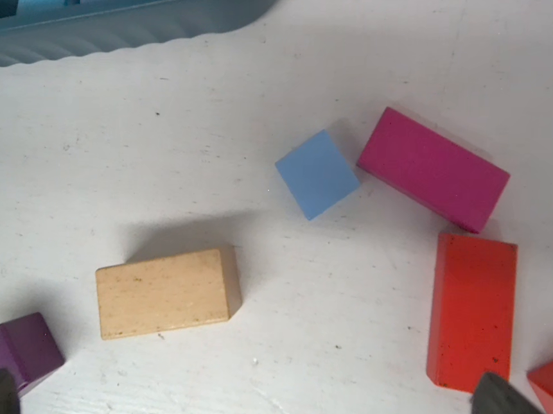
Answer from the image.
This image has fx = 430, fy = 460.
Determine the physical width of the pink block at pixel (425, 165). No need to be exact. about 3cm
